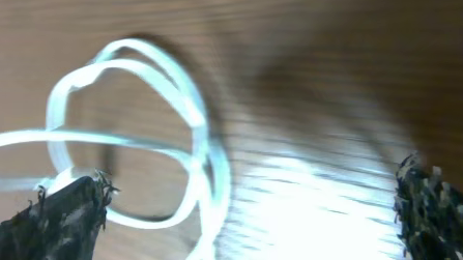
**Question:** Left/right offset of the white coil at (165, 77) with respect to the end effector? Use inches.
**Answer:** left: 1.4 in

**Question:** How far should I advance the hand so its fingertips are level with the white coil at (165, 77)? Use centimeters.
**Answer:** 7.1 cm

